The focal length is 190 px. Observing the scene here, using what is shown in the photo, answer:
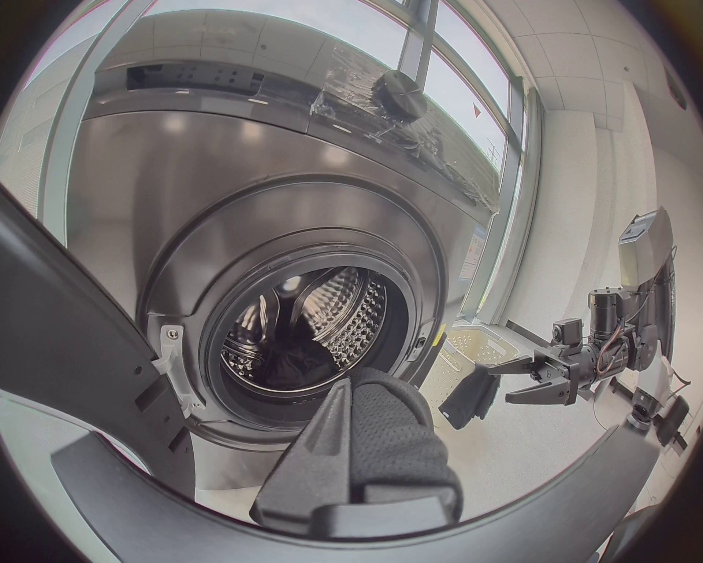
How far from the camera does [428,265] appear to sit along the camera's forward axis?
271 mm

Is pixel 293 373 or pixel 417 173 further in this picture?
pixel 293 373

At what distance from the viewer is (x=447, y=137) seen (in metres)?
0.193

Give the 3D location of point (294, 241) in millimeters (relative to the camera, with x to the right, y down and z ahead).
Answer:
(-52, -36, 169)

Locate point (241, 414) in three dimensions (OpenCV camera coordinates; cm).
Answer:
(-15.1, 18.5, 20.7)

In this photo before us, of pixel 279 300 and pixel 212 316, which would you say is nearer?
pixel 212 316

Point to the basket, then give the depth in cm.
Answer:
[469,348], 83.4 cm

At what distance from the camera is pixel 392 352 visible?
33.7 centimetres

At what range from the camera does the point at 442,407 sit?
550 millimetres

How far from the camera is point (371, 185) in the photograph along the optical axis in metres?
0.177

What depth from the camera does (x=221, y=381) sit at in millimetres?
177

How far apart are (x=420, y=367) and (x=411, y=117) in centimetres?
43.7

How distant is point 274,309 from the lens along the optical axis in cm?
46.9

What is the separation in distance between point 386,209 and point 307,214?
0.088 m

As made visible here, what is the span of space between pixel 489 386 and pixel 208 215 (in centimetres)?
76.5

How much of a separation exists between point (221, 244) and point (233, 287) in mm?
39

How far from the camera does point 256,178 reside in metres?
0.127

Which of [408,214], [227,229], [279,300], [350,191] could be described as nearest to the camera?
[227,229]

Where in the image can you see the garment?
(399, 440)
